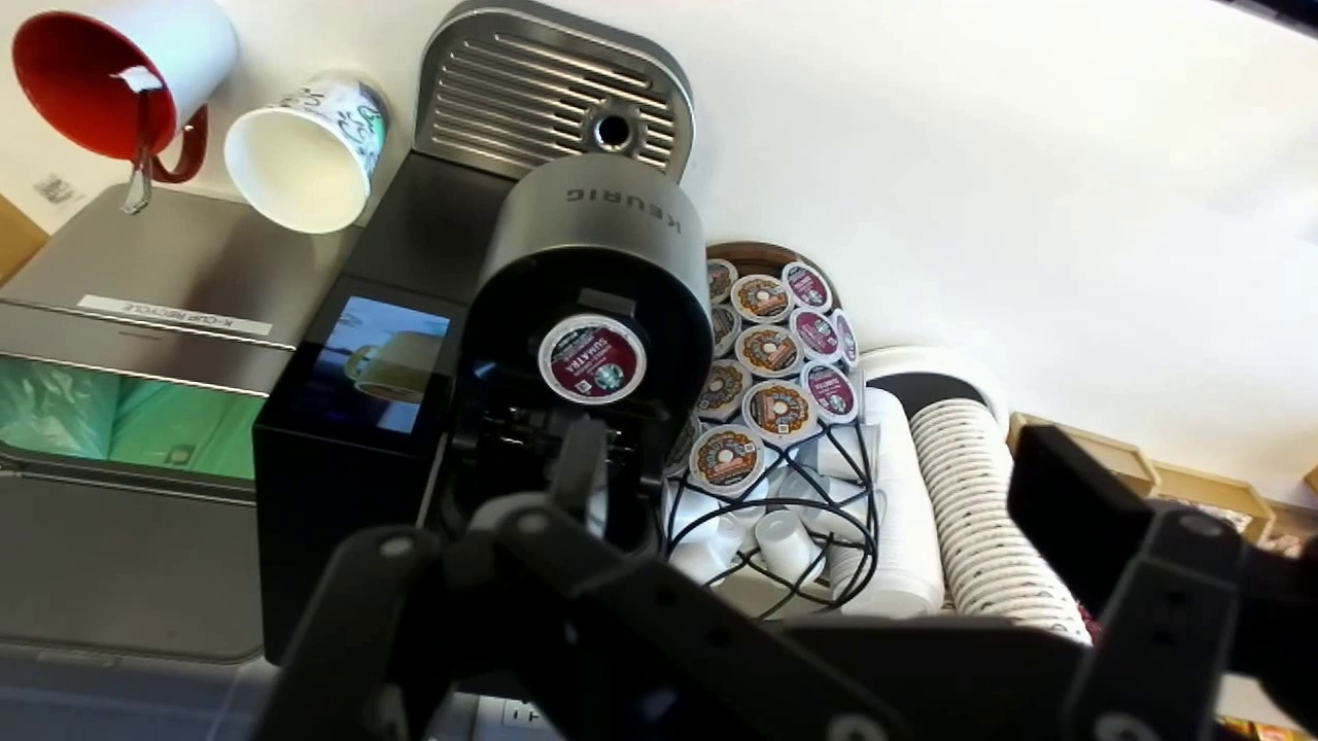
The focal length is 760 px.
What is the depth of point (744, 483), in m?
0.470
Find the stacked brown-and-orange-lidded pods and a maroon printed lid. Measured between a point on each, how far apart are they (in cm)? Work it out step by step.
Stacked brown-and-orange-lidded pods: pixel (779, 409), depth ≈ 49.7 cm
Maroon printed lid: pixel (592, 358), depth ≈ 34.9 cm
Difference in the image plane ≈ 11.3 cm
Depth difference = 49.7 - 34.9 = 14.8 cm
Distance = sqrt(difference in the image plane^2 + depth difference^2) = sqrt(11.3^2 + 14.8^2) = 18.6 cm
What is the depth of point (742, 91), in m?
0.565
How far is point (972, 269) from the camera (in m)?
0.665
